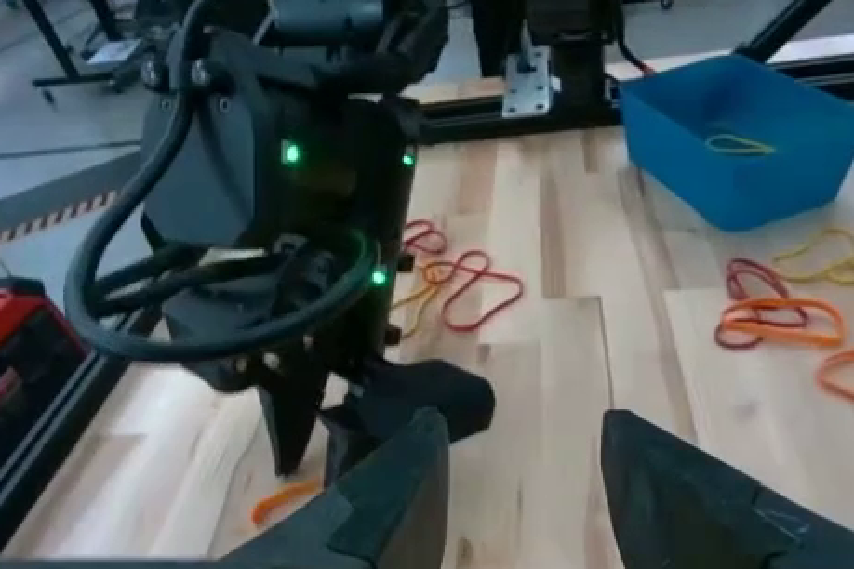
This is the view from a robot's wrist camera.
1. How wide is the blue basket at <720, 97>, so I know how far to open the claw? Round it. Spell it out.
nineteen centimetres
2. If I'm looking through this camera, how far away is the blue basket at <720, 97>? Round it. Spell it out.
fifty-eight centimetres
